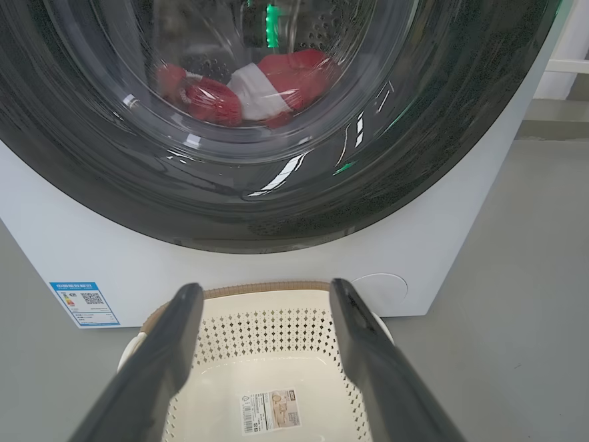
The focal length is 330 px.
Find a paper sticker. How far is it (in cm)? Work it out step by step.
Position in the image: (269, 408)
Endpoints: (242, 415), (297, 407)
Span in pixels = sqrt((297 - 242)^2 + (415 - 407)^2) = 56 px
True span: about 7.6 cm
Depth = focal length * true span / span in pixels = 330 * 7.6 / 56 = 44.8 cm
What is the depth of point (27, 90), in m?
0.269
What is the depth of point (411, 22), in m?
0.276
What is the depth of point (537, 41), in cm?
23.2
